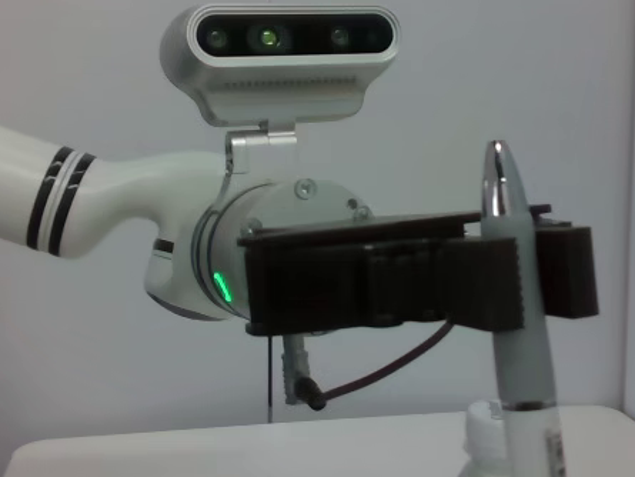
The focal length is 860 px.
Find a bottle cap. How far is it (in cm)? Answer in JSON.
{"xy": [484, 440], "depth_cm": 38.8}
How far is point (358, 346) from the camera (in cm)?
87.5
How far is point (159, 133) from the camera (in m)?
0.809
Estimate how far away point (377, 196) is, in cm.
85.0
